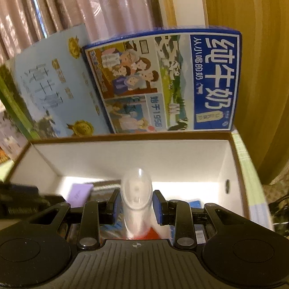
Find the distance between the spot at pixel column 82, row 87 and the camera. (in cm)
approx. 26.7 cm

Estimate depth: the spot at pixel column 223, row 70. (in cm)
approx. 25.5 cm

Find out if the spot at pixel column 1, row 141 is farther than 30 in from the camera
no

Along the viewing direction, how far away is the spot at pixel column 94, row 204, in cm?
approx. 8.5 cm

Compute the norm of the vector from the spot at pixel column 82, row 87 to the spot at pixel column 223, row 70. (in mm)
approx. 254 mm

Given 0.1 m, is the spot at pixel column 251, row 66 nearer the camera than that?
no

